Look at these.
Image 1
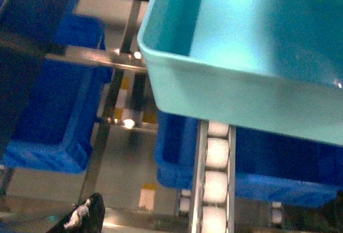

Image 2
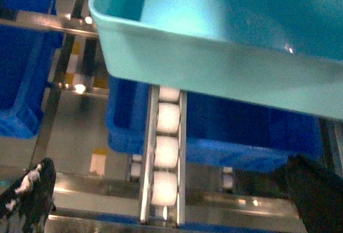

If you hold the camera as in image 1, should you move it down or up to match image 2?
Down.

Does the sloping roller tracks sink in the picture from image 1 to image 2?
No.

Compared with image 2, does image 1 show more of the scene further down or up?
Up.

